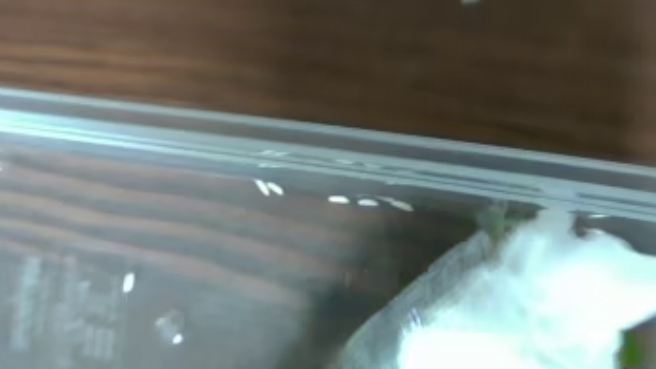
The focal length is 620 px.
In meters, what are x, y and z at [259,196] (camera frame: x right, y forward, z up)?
(-0.024, 0.215, -0.004)

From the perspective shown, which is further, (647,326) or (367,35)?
(367,35)

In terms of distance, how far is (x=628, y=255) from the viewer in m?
0.178

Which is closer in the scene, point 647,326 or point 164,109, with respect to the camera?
point 647,326

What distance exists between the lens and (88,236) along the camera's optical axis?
22.4 cm

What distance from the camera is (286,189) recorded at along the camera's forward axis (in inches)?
8.40

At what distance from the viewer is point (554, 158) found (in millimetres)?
201

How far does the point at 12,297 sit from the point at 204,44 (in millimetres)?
119

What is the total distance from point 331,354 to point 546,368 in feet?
0.229

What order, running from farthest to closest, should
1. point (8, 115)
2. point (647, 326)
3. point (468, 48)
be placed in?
point (8, 115) → point (468, 48) → point (647, 326)

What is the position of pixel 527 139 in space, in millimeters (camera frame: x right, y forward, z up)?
(65, 202, 14)

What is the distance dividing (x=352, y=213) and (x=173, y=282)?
0.224 ft

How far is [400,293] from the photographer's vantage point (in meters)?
0.194

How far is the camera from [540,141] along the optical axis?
7.94 inches

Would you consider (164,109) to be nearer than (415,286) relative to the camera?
No

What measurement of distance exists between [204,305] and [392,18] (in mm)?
119

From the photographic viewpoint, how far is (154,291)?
0.219 m

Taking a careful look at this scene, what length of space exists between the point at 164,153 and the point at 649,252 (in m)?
0.164

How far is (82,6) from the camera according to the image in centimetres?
23.1

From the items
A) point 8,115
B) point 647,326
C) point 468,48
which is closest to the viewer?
point 647,326

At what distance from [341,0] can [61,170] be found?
0.120 metres

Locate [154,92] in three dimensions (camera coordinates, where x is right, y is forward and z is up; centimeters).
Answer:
(-6.3, 22.4, 3.4)

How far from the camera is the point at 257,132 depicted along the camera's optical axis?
217 millimetres
